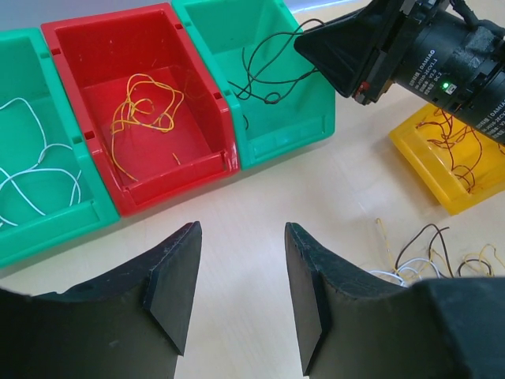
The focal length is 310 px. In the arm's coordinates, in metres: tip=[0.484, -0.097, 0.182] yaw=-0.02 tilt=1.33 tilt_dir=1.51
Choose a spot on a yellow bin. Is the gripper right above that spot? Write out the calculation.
Yellow bin: pixel (418, 170)
Spot straight below the gripper: (220, 281)
Error right in the image ~ 0.222 m
Error up in the image ~ 0.127 m
Image right, in the arm's axes = (cos(yaw), sin(yaw)) = (cos(-0.02), sin(-0.02)) = (1.000, -0.020)
Image up, in the arm's axes = (-sin(yaw), cos(yaw)) = (0.020, 1.000)
Move = error right * image right + error up * image up = 0.222 * (1.000, -0.020) + 0.127 * (0.020, 1.000) = (0.225, 0.123) m
Goal = tip + move = (0.484, -0.097) + (0.225, 0.123) = (0.709, 0.026) m
Distance to move = sqrt(0.225**2 + 0.123**2) = 0.256 m
Lined up (within 0.02 m)? 0.256 >= 0.02, so no
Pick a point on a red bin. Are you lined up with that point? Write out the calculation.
Red bin: pixel (110, 48)
Spot straight below the gripper: (220, 281)
Error right in the image ~ -0.125 m
Error up in the image ~ 0.217 m
Image right, in the arm's axes = (cos(yaw), sin(yaw)) = (cos(-0.02), sin(-0.02)) = (1.000, -0.020)
Image up, in the arm's axes = (-sin(yaw), cos(yaw)) = (0.020, 1.000)
Move = error right * image right + error up * image up = -0.125 * (1.000, -0.020) + 0.217 * (0.020, 1.000) = (-0.121, 0.220) m
Goal = tip + move = (0.484, -0.097) + (-0.121, 0.220) = (0.363, 0.123) m
Distance to move = sqrt((-0.121)**2 + 0.220**2) = 0.251 m
Lined up (within 0.02 m)? 0.251 >= 0.02, so no
